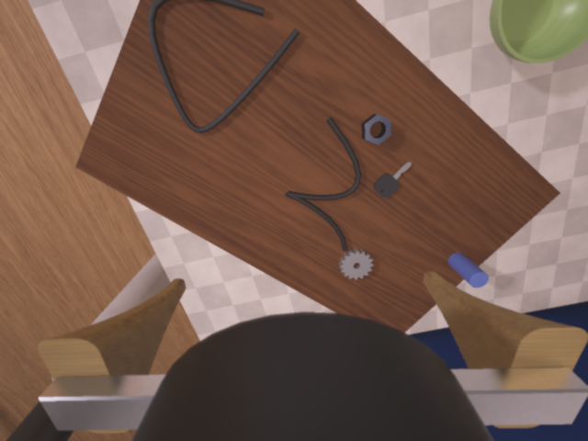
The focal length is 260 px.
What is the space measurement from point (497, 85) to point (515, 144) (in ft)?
0.22

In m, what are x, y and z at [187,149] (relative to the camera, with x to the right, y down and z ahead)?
(-0.113, -0.076, 0.281)

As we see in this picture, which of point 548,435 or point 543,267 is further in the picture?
point 548,435

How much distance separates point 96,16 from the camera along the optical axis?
0.23 metres

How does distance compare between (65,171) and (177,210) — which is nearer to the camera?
(177,210)

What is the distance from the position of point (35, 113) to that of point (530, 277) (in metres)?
1.30

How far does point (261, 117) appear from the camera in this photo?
0.27m

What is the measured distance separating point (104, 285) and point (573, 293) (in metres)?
1.39

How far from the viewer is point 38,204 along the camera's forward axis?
3.108 feet

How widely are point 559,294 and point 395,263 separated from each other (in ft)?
0.81

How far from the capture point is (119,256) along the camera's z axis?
3.404 feet

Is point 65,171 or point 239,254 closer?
point 239,254

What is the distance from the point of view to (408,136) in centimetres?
28.0

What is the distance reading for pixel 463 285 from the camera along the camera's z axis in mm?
359

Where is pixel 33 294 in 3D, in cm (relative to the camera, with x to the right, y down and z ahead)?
(-108.3, 30.8, 109.8)

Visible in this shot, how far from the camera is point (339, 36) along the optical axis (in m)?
0.24

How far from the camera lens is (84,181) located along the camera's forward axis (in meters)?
0.92
